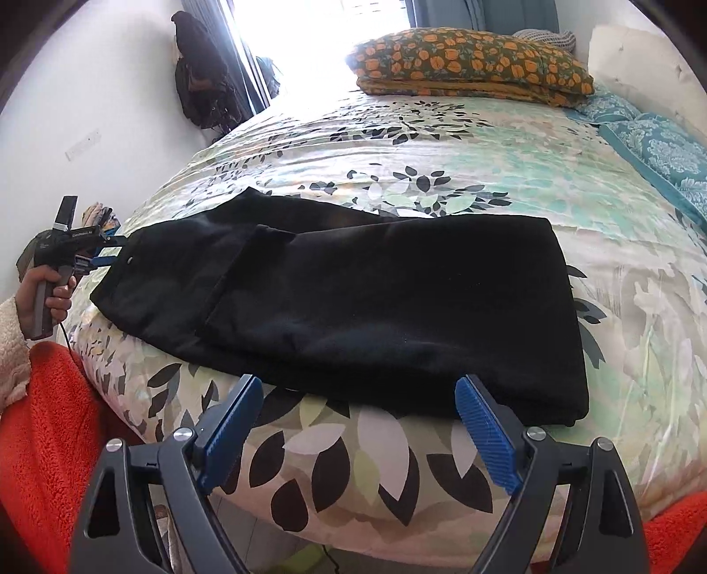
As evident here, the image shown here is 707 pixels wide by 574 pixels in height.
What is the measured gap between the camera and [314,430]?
0.15m

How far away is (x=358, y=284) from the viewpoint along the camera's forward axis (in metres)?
0.20

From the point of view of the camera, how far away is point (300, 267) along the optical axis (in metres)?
0.23

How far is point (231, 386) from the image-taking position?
18.5cm

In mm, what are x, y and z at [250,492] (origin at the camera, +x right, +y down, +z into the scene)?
(-73, 129, 142)

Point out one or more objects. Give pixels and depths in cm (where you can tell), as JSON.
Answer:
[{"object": "dark bag", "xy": [199, 71]}, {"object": "wrinkled floral bedspread", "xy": [442, 176], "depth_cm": 34.2}, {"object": "folded orange-and-green patterned quilt", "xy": [473, 58]}, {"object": "teal damask cloth", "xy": [653, 141]}]

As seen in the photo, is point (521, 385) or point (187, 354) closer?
point (521, 385)

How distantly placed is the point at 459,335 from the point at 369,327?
0.06 meters

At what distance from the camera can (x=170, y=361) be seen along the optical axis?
0.21 m

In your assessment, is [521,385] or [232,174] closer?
[521,385]

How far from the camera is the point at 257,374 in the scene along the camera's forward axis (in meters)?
0.18

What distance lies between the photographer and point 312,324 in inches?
7.53

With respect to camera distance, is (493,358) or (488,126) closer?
(493,358)

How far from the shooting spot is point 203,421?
7.4cm

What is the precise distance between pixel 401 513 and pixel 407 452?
0.04 metres

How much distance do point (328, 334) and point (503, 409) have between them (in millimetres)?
125

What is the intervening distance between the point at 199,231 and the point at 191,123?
8.335ft

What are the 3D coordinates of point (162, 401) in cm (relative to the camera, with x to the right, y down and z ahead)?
(-17.3, 8.7, 18.5)
